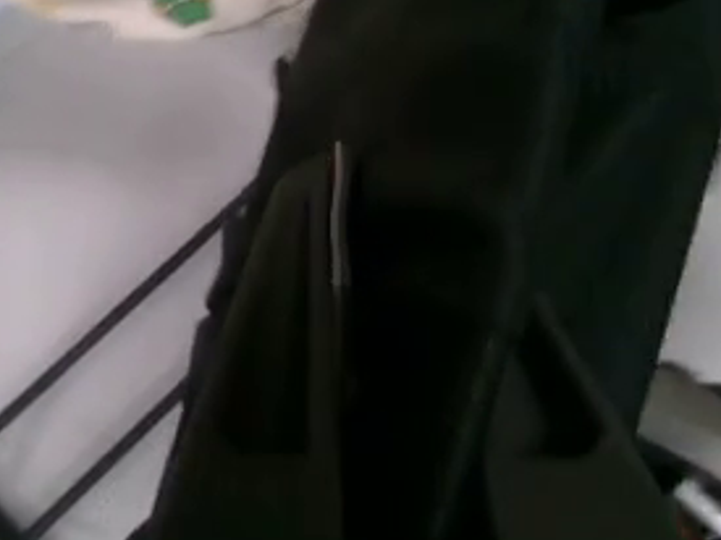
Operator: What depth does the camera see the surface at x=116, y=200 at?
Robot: Approximately 1.23 m.
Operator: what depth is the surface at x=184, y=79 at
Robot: It's roughly 1.30 m from the lens.
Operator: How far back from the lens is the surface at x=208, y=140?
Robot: I'd say 1.26 m.
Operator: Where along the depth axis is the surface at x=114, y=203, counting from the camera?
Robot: The camera is 1.22 m from the surface at x=114, y=203.
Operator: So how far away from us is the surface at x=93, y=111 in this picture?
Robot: The camera is 1.28 m from the surface at x=93, y=111.
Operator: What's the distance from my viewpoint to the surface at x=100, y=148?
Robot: Roughly 1.26 m from the viewpoint.
